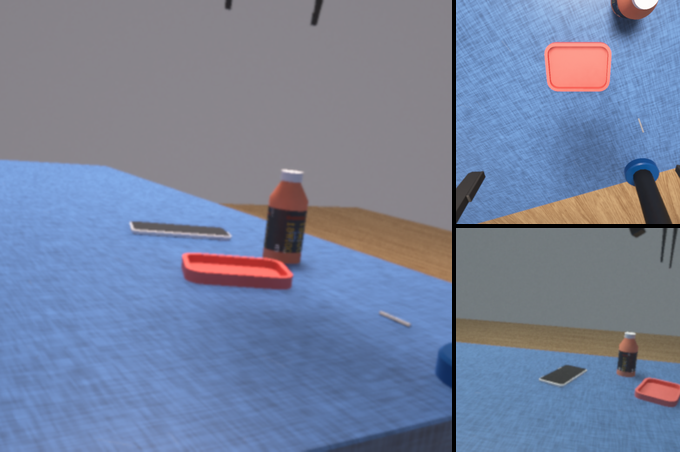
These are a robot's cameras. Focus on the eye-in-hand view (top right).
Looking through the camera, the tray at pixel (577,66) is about 37.6cm away.
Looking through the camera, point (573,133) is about 45.8cm away.
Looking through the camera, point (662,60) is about 35.7cm away.
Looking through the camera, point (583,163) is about 50.2cm away.
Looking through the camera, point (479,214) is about 64.1cm away.
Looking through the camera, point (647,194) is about 40.4cm away.
